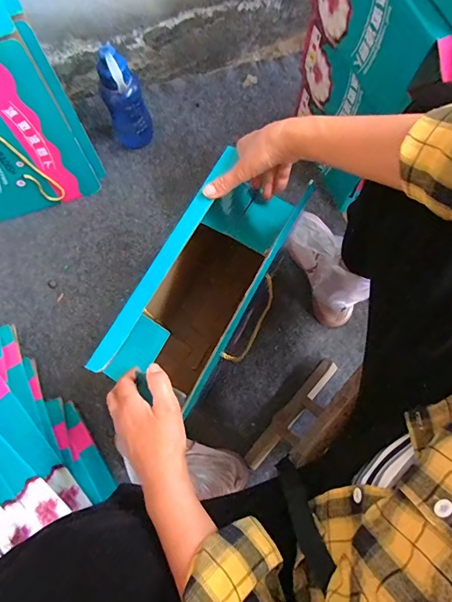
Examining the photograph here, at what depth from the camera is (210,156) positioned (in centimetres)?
86.8

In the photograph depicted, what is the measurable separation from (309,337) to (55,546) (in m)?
0.550

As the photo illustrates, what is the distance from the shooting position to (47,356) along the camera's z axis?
2.476 feet

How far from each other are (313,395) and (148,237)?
474mm

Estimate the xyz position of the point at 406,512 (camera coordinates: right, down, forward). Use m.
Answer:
(0.130, 0.151, 0.269)

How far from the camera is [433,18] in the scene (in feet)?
1.372

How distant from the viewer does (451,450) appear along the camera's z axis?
0.267m

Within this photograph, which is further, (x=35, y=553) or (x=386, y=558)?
(x=35, y=553)

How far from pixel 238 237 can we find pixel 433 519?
1.234 feet

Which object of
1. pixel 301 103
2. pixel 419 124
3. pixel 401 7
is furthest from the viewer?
pixel 301 103

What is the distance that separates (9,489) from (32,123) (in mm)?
612

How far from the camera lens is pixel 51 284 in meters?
0.792

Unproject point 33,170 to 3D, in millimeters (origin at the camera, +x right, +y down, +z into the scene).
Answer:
(-387, -263, 753)

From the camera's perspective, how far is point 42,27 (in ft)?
2.276

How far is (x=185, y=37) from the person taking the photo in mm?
811

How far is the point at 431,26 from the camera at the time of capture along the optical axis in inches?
16.56

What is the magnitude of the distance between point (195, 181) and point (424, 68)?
51.3 centimetres

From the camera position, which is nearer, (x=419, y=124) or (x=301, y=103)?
(x=419, y=124)

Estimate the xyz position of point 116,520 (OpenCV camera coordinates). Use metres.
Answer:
(-0.117, 0.235, 0.401)

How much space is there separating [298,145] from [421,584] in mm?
369

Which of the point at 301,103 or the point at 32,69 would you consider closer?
the point at 32,69

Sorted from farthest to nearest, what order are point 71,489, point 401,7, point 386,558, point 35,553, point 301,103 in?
point 301,103 > point 71,489 > point 401,7 > point 35,553 > point 386,558

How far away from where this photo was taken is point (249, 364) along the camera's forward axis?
0.754 m
